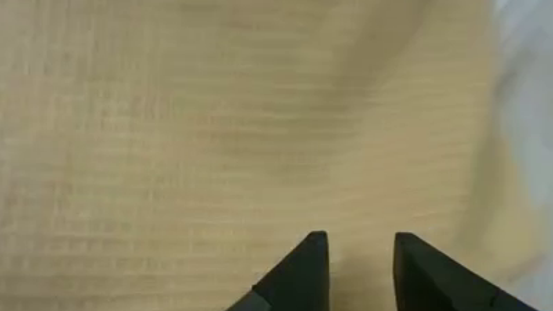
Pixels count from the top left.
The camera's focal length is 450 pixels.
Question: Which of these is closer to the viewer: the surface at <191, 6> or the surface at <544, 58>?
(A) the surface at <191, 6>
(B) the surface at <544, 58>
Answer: A

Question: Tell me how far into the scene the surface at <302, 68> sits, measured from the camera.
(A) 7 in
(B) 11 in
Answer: A

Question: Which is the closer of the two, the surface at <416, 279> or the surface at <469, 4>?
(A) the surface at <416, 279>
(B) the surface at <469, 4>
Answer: A

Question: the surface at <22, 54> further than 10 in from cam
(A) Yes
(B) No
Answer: B

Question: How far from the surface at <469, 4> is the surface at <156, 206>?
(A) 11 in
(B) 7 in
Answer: B

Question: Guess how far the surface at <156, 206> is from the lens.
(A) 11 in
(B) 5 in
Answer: B

